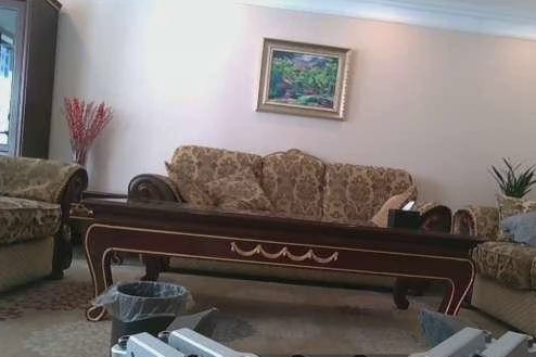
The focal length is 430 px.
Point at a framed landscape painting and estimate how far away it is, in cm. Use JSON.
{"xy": [302, 75], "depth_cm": 379.6}
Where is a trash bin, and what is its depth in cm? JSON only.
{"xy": [138, 306], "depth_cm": 122.6}
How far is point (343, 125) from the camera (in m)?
3.853
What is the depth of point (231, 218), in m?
1.732
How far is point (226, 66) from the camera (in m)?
3.764
